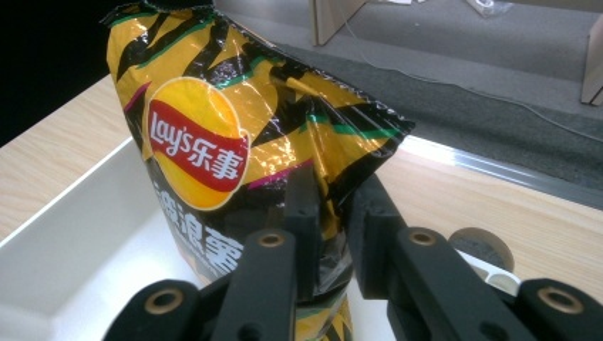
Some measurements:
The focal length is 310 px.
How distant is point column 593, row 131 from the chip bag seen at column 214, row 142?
146 centimeters
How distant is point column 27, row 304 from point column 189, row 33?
24 centimeters
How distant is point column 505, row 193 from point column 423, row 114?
104 centimeters
